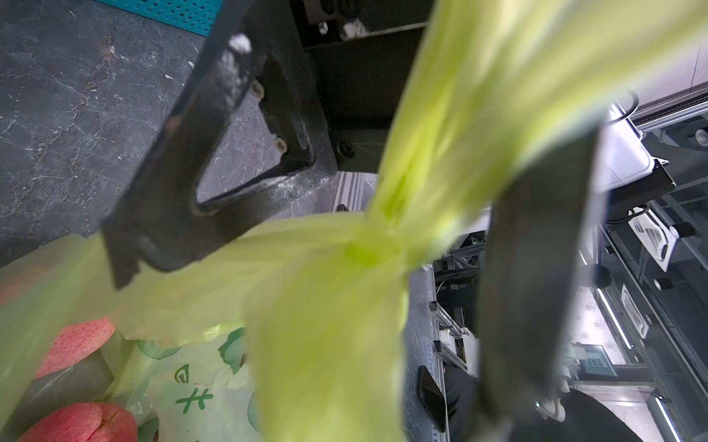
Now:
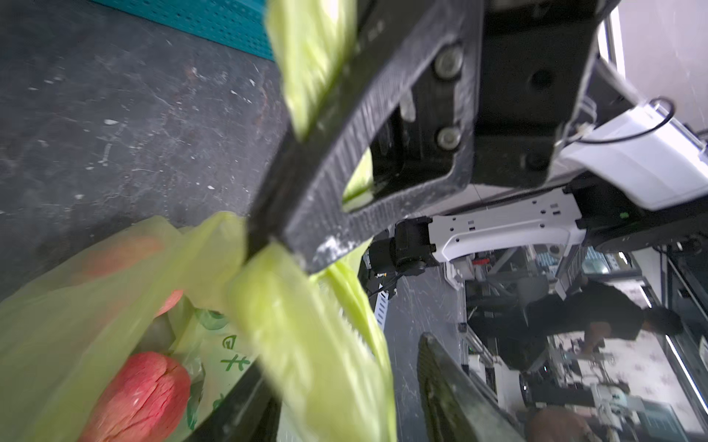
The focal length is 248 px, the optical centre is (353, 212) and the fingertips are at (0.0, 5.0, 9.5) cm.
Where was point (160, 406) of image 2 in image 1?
out of view
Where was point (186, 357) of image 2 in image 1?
[130, 397]
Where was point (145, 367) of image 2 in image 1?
[70, 426]
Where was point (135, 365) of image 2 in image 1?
[54, 427]
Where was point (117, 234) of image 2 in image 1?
[14, 262]
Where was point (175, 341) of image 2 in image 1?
[113, 382]
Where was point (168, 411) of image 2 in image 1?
out of view
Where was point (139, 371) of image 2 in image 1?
[61, 434]
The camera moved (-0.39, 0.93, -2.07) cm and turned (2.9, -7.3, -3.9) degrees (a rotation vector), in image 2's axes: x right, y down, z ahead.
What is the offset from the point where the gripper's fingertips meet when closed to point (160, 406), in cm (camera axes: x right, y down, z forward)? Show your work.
In image 1: out of view, so can't triangulate
Depth by eye ≈ 18.2 cm
Right of the camera ≈ -14.2 cm
Down from the camera ≈ 13.4 cm
From the fingertips = (right, down, depth) − fingertips = (-14.2, 13.4, 18.2) − (0.0, 5.0, 9.5) = (-14.2, 8.4, 8.7) cm
Is that point where the fingertips would close? no
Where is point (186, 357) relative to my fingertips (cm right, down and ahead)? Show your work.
In image 1: (130, 397)
Lens distortion: small
Without the rotation = (130, 397) rotated by (-2.9, 7.3, 3.9) degrees = (164, 383)
Disparity in y = 383 − 357 = 26 px
Pixels from centre = 383 − 212 = 171 px
Depth = (focal length × move down − pixels from centre × move ahead) / disparity = (248 × 0.93 − 171 × (-2.07)) / 26 = (230.64 − (-353.97)) / 26 = 584.61 / 26 = 22.5 cm
Right of the camera ≈ -15.2 cm
Down from the camera ≈ 12.4 cm
From the fingertips = (right, down, depth) − fingertips = (-15.2, 12.4, 22.5) − (0.0, 5.0, 9.5) = (-15.2, 7.4, 13.0) cm
Is that point where the fingertips would close? no
